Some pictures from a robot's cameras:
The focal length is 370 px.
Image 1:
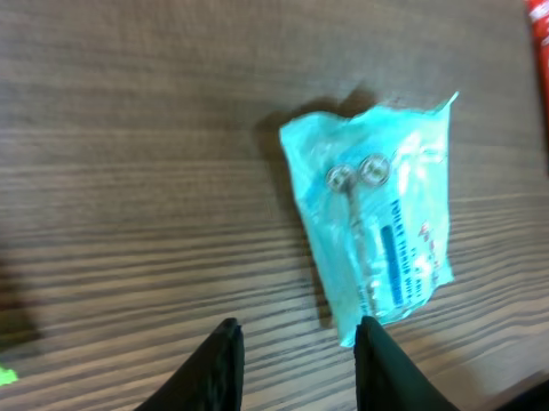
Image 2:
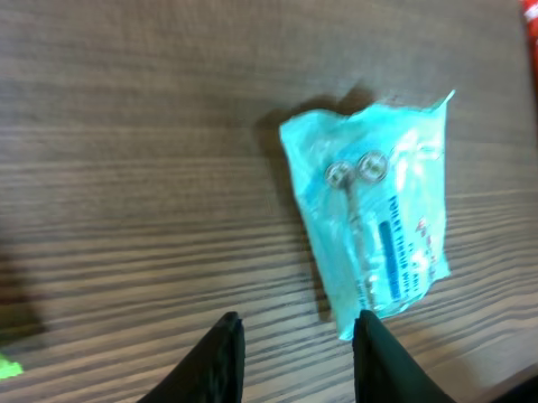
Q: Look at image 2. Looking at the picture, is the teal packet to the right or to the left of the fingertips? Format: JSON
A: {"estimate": "right"}
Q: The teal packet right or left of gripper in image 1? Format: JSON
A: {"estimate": "right"}
